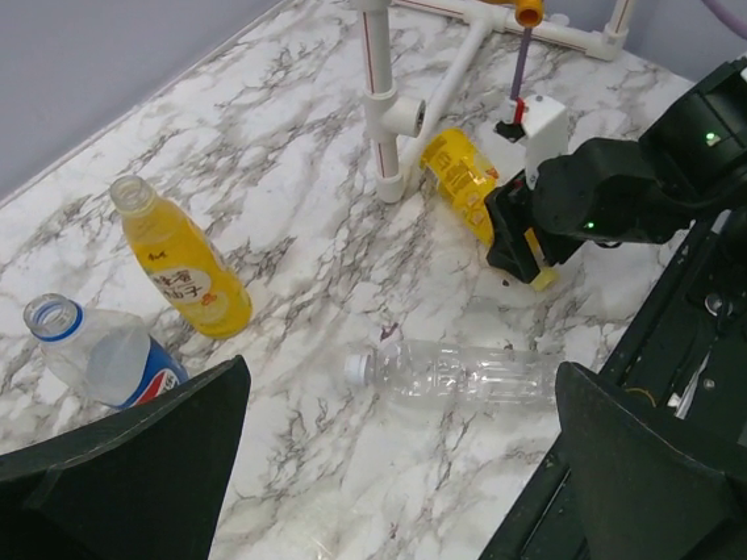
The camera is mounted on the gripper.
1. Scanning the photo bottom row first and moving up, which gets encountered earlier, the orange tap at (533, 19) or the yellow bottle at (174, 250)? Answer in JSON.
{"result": "the yellow bottle"}
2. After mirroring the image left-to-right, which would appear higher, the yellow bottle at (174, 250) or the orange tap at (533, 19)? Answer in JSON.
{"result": "the orange tap"}
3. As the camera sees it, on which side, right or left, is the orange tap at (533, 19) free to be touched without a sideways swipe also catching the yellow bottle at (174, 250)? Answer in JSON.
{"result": "right"}
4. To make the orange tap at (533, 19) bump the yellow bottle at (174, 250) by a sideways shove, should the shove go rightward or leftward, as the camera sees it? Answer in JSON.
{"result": "leftward"}
